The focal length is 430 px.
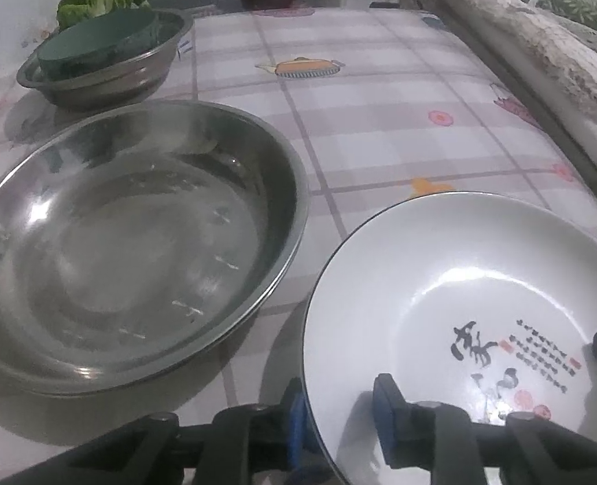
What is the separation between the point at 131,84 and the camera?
0.33m

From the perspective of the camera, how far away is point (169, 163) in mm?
259

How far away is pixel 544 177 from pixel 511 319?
0.15 meters

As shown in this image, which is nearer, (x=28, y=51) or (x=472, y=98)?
(x=472, y=98)

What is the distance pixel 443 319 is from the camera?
189 millimetres

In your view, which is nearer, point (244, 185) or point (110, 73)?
point (244, 185)

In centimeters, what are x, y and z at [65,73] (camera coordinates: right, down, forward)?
(-19.0, -14.0, 29.5)

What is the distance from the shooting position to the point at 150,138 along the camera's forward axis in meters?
0.26

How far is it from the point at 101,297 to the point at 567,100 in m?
0.42

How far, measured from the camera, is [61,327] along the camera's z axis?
191 mm

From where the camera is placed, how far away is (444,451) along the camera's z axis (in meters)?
0.07

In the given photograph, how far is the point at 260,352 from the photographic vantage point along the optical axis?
189 millimetres

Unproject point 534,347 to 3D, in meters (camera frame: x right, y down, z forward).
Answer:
(0.114, 0.049, 0.182)

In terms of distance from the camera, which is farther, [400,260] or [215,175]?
[215,175]

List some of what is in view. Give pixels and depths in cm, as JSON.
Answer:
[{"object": "large steel basin", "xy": [128, 250], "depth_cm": 22.6}]

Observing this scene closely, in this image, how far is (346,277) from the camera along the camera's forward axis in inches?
7.06

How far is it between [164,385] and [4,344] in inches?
3.23

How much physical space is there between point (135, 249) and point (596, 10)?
1.834 feet
